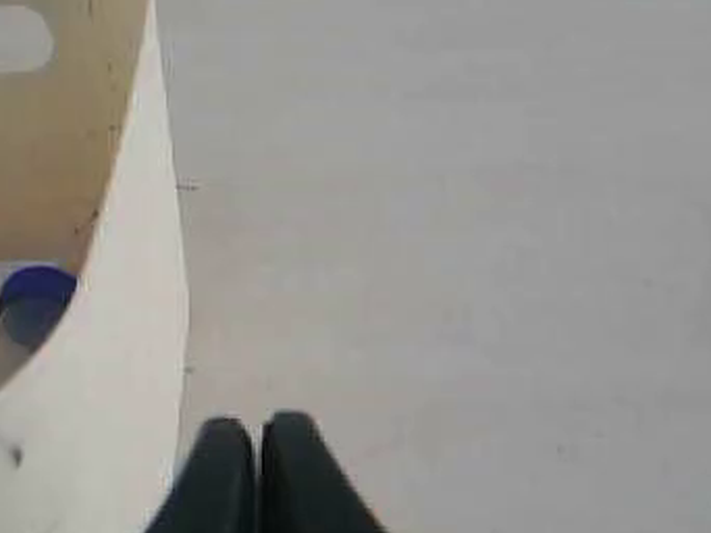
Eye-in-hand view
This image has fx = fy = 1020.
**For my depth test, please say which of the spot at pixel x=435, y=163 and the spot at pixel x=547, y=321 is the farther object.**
spot at pixel x=435, y=163

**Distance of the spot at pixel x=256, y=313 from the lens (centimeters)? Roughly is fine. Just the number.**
38

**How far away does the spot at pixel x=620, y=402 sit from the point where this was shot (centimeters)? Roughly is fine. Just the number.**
35

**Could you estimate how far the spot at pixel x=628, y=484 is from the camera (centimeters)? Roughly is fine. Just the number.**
32

